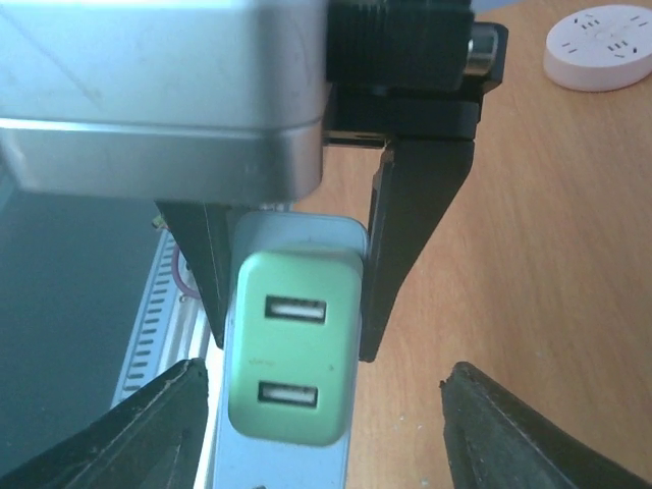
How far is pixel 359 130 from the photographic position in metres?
0.096

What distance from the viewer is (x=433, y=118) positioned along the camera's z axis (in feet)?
0.313

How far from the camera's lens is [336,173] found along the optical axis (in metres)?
0.443

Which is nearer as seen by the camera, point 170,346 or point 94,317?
point 170,346

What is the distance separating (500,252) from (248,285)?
298 mm

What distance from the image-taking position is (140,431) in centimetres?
6.6

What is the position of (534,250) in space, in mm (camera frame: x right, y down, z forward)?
(172, 7, 324)

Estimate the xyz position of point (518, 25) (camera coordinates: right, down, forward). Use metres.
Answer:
(0.238, -0.263, 0.484)

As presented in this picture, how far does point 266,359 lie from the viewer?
83 millimetres

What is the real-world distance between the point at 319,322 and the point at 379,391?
0.801 feet

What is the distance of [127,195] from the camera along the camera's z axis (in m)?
0.049

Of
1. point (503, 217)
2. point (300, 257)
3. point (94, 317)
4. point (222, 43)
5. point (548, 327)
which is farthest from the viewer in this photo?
point (94, 317)

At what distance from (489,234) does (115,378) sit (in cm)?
37.0

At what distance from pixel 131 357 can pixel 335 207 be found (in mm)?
250

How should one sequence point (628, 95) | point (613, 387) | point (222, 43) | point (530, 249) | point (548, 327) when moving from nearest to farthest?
point (222, 43) < point (613, 387) < point (548, 327) < point (530, 249) < point (628, 95)

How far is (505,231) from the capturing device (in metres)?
0.341

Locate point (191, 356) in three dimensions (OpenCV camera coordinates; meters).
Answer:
(-0.122, 0.106, 0.369)

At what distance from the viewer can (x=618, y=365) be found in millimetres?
263

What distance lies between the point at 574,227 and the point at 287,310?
12.66 inches

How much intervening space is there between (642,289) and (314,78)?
1.102 ft

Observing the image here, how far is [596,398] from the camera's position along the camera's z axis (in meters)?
0.256

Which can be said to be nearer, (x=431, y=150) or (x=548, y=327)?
(x=431, y=150)

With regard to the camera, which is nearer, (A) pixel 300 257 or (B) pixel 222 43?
(B) pixel 222 43
